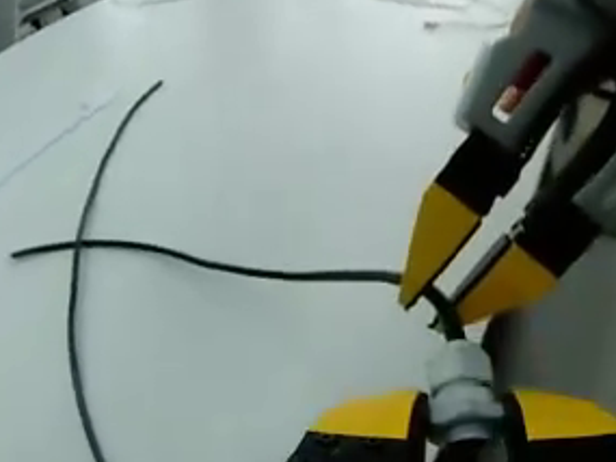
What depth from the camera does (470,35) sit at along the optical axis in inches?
27.58

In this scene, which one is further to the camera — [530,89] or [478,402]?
[530,89]

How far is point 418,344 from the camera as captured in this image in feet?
1.001

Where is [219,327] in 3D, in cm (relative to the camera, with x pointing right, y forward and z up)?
(-6.9, 33.5, -7.1)

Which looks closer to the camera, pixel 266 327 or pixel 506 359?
pixel 506 359

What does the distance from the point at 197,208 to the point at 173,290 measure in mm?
95

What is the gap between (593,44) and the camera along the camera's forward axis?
11.6 cm

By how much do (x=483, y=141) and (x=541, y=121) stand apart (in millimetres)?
21

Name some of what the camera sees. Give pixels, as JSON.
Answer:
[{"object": "black cable", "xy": [199, 262]}]

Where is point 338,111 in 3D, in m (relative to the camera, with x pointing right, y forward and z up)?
(0.033, 0.532, 0.142)

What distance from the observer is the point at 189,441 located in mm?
272

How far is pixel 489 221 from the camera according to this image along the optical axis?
0.380 m

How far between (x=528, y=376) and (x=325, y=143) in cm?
31.7

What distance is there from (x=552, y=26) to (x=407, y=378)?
235 mm

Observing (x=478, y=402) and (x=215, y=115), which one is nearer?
(x=478, y=402)

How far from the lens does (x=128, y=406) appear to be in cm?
29.2

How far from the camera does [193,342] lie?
326mm

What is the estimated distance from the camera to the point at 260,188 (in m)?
0.442
